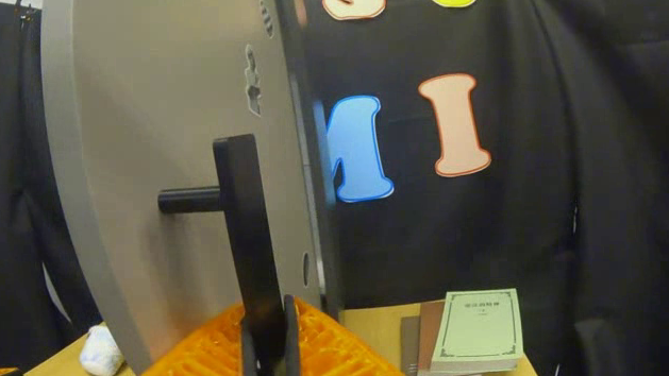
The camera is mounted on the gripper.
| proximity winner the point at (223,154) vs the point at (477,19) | The point at (223,154). |
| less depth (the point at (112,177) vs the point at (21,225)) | The point at (112,177). |
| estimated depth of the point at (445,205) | 34in. |
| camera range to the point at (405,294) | 36in. |
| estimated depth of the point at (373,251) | 35in. |
